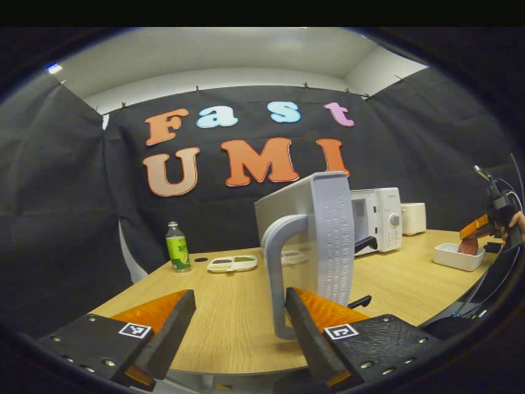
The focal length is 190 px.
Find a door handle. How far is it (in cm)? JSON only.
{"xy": [278, 268], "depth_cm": 14.3}
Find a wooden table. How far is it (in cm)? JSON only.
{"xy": [222, 316], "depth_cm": 30.6}
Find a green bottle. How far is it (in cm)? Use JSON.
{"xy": [177, 247], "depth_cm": 58.8}
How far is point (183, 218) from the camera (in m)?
0.964
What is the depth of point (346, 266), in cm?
13.5
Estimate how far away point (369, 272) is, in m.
0.355
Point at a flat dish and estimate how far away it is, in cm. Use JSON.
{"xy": [232, 263], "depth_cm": 63.7}
